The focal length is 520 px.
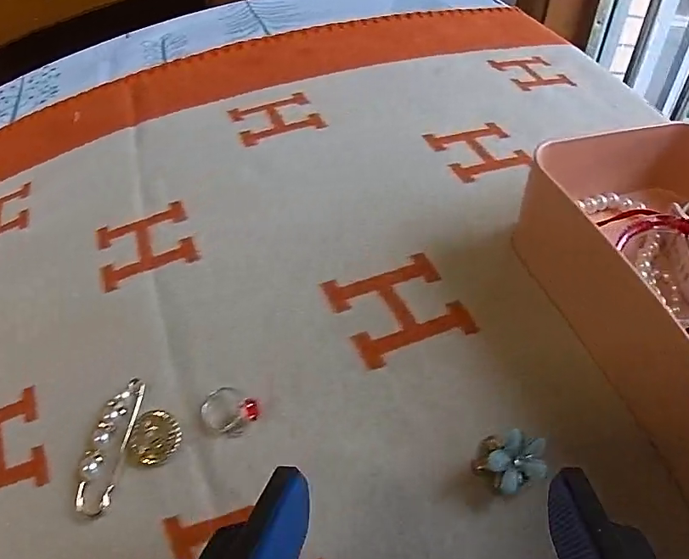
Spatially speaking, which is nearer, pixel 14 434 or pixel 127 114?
pixel 14 434

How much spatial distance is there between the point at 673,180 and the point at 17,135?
41.8cm

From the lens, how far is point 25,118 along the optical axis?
326mm

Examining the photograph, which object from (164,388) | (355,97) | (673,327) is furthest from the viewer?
(355,97)

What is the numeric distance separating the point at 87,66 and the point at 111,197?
202 mm

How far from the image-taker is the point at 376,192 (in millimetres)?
245

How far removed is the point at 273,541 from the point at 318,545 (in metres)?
0.06

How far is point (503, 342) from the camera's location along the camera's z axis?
0.621ft

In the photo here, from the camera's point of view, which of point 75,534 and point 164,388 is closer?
point 75,534

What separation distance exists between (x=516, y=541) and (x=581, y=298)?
0.09 metres

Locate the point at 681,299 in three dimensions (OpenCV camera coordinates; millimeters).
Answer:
(143, 5, 190)

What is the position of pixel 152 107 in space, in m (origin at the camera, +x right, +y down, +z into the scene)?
(-0.125, -0.112, 0.309)

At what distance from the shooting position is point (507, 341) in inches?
7.47

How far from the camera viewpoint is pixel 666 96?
1104 millimetres

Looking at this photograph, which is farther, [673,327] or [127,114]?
[127,114]

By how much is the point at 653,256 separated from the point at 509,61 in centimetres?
19.5

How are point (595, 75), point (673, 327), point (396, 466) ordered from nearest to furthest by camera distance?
point (673, 327) → point (396, 466) → point (595, 75)

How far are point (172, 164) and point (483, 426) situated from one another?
0.675 feet

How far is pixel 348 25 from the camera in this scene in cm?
37.3

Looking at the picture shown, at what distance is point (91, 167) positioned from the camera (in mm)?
275

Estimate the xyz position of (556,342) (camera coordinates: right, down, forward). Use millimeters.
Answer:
(81, 23, 188)

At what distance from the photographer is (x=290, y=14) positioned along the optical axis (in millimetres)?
399

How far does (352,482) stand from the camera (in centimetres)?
15.9
